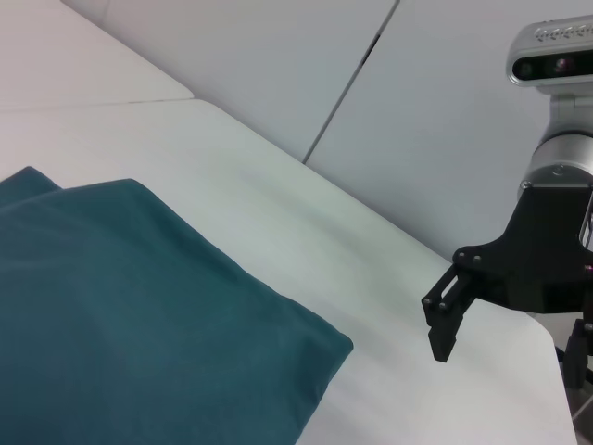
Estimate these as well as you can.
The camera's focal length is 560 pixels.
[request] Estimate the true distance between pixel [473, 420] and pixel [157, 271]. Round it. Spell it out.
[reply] Twenty-eight centimetres
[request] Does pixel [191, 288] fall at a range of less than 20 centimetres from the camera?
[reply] Nope
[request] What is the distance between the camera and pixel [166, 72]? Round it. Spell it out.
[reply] Eighty-four centimetres
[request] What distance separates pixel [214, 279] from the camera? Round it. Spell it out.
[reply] Forty-three centimetres
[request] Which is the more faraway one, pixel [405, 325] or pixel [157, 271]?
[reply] Pixel [405, 325]
